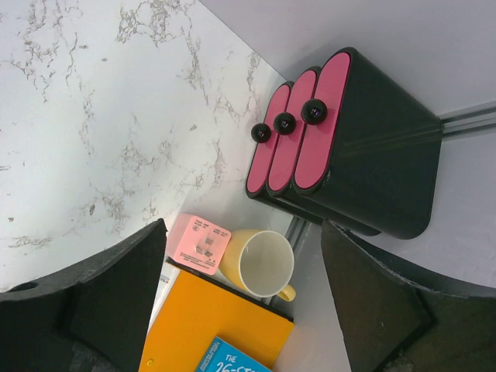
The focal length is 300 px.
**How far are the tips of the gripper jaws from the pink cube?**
23.7 centimeters.

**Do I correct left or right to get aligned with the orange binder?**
Left.

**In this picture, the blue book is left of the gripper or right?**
Left.

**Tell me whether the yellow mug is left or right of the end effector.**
Right.

